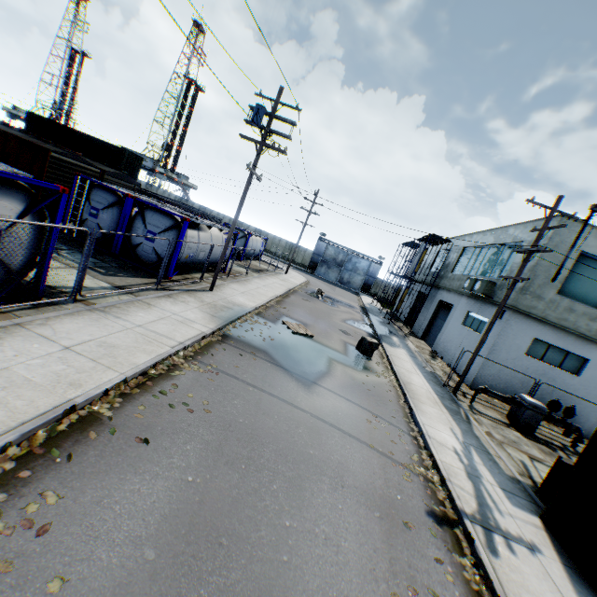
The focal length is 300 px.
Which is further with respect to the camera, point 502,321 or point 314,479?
point 502,321

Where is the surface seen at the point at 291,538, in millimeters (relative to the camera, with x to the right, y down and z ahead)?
(-106, 3634, 4516)

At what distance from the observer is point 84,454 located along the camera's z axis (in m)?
4.51

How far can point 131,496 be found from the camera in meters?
4.19

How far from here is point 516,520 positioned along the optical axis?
6.81 meters

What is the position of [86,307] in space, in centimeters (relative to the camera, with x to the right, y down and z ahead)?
(-601, 25, 845)

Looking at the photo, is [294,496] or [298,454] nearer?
[294,496]

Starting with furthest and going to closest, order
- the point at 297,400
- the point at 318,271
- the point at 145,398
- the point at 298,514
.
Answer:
1. the point at 318,271
2. the point at 297,400
3. the point at 145,398
4. the point at 298,514

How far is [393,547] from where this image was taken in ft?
16.7

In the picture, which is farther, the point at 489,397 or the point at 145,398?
the point at 489,397

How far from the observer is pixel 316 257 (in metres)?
51.3

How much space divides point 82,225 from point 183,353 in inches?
423

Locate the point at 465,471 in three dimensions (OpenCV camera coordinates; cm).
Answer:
(448, 463, 799)

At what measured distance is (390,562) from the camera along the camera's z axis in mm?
4789

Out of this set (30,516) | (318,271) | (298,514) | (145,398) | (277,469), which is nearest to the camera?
(30,516)

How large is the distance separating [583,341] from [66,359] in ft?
70.9

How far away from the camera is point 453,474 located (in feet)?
25.0

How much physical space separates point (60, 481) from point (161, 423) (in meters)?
1.78

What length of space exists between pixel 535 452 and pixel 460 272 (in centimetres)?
1600

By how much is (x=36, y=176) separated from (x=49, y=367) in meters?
14.9

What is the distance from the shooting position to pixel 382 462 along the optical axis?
728cm

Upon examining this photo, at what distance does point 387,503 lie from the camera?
19.7 ft

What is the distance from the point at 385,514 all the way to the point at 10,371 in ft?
23.9
